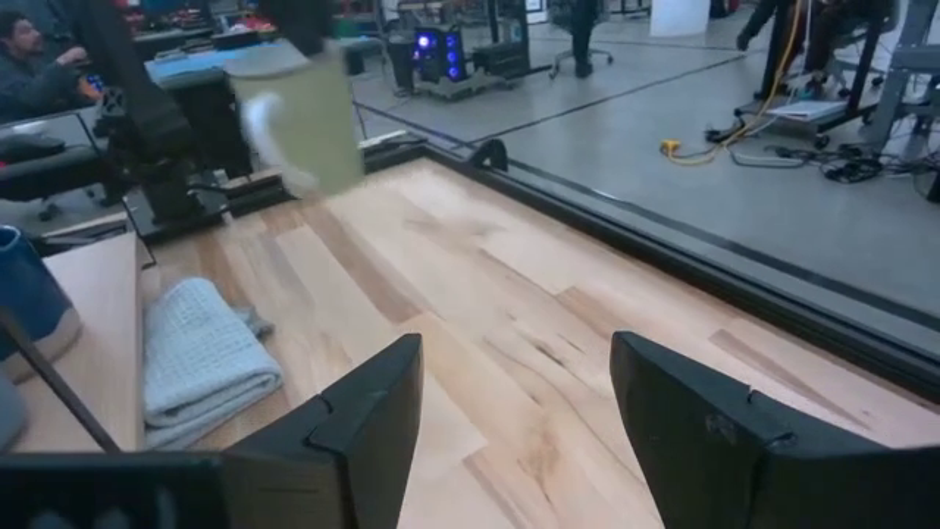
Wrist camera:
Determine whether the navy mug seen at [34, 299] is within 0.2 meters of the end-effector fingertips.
Nope.
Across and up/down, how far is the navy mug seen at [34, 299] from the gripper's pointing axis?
0.317 meters left, 0.081 meters down.
